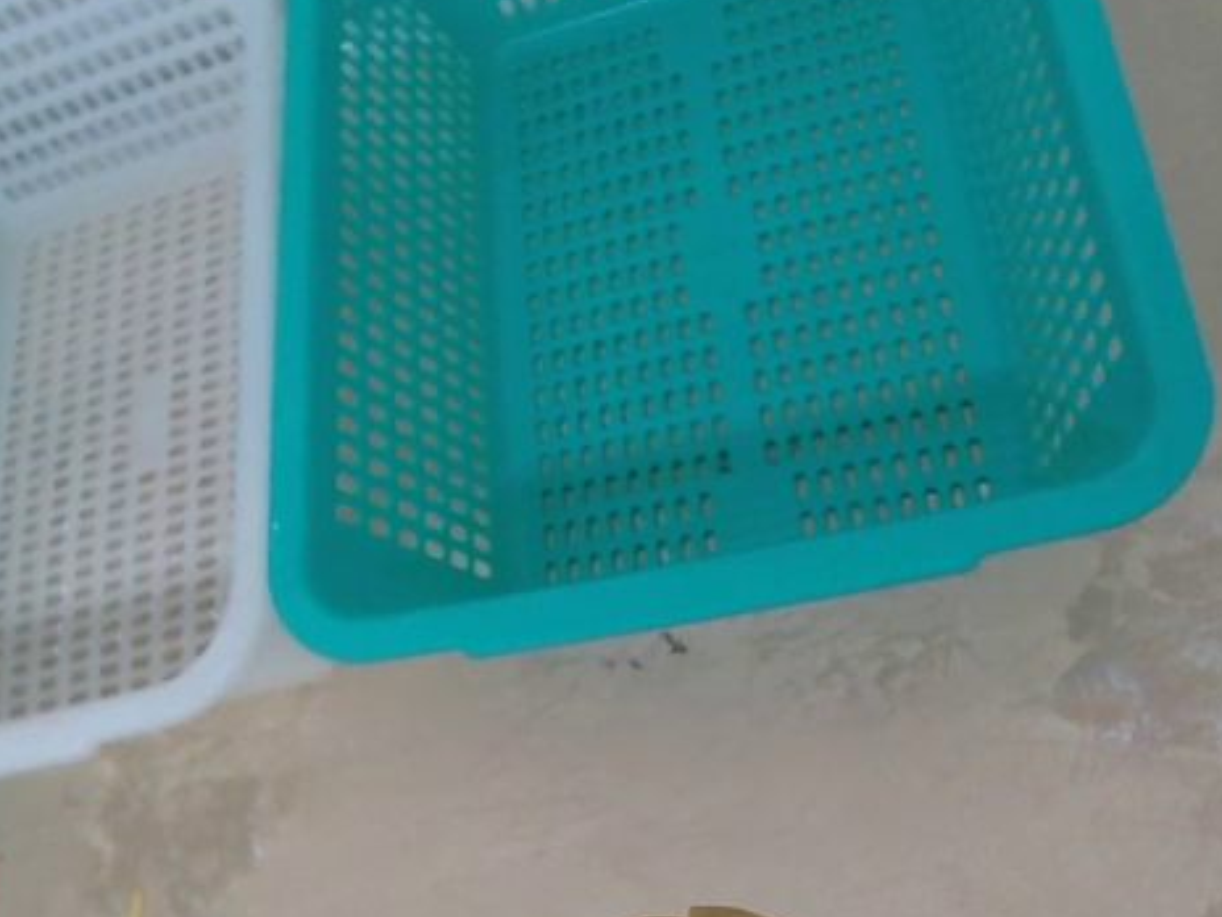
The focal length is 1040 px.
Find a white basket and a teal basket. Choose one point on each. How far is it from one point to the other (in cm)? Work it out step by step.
White basket: at (67, 119), depth ≈ 48.8 cm
Teal basket: at (722, 288), depth ≈ 41.2 cm
Offset in the image plane ≈ 32.5 cm
Depth offset = 48.8 − 41.2 = 7.6 cm
Total distance = √(offset in the image plane² + depth offset²) = √(32.5² + 7.6²) = 33.4 cm
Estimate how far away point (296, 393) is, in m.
0.324
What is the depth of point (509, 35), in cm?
47.1
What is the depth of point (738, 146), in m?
0.428
